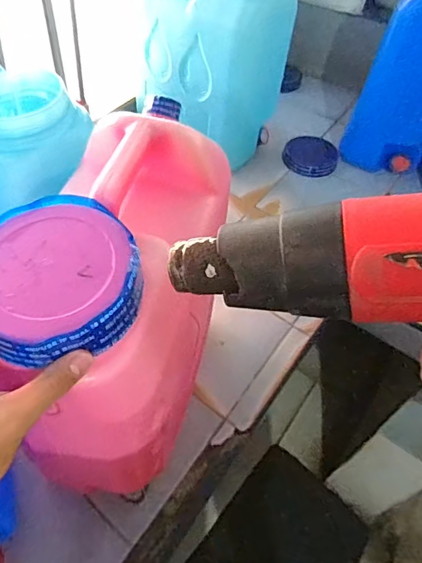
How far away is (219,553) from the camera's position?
165.2cm

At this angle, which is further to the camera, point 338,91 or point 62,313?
point 338,91

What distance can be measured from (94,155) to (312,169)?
2.568 ft

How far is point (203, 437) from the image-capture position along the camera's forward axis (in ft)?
2.32

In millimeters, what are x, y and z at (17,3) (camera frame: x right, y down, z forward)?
(-447, -641, 919)

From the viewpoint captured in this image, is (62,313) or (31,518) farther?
(31,518)

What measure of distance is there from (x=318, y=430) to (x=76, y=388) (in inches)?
74.50

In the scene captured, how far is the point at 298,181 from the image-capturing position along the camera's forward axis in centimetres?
112.4

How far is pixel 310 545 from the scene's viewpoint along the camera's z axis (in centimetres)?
174.3

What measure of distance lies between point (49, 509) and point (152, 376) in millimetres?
389

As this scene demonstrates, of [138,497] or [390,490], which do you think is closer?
[138,497]

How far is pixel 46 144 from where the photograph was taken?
48.9 cm

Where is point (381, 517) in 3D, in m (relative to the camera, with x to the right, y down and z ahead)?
(0.545, 0.765, 1.728)

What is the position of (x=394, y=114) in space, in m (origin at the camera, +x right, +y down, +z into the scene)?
(0.405, -0.385, 1.044)

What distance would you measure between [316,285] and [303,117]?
118.8 cm

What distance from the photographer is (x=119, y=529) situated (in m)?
0.62

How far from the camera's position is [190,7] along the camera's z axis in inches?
32.67

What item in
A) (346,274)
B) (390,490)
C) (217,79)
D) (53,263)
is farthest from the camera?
(390,490)

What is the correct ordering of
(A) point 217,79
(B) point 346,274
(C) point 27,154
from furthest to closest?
(A) point 217,79, (C) point 27,154, (B) point 346,274

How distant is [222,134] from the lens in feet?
3.17

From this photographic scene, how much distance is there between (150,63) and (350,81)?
75.0 cm

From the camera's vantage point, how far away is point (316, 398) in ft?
6.84

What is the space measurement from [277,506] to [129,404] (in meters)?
1.60
